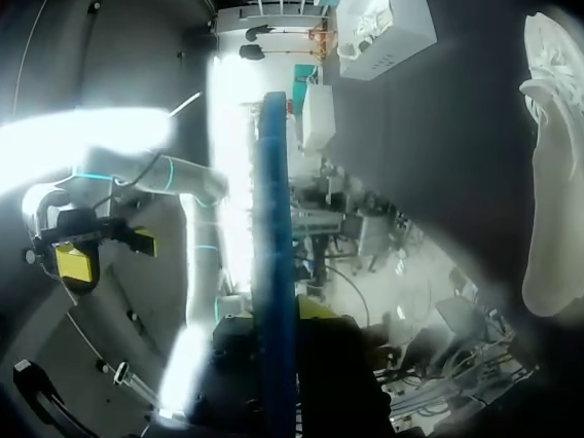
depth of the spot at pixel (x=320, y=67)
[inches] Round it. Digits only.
50
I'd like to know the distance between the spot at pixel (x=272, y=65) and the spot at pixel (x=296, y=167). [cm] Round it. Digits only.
231
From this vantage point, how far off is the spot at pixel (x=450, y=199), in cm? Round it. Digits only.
31
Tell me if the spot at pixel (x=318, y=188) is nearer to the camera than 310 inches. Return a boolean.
True
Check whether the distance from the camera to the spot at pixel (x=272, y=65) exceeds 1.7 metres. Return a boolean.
True
